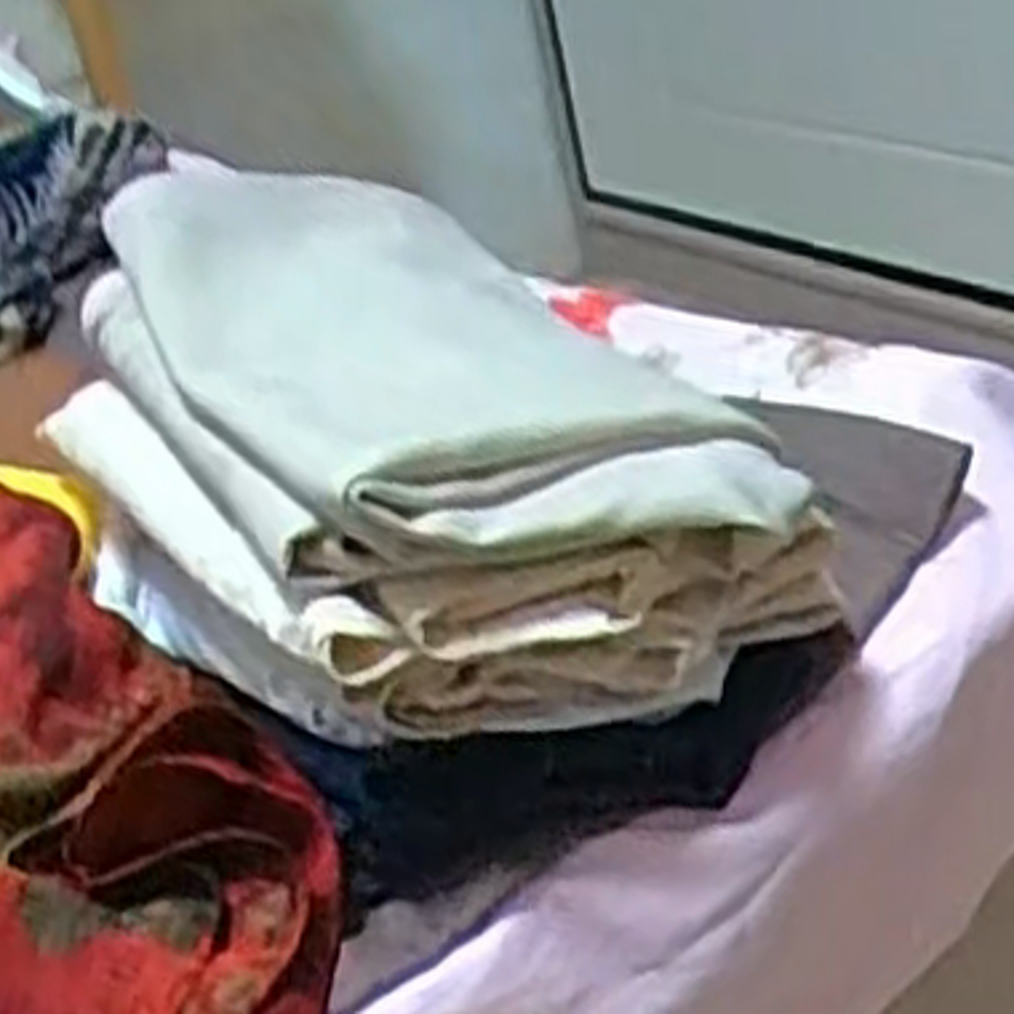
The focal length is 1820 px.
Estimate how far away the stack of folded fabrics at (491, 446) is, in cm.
64.4
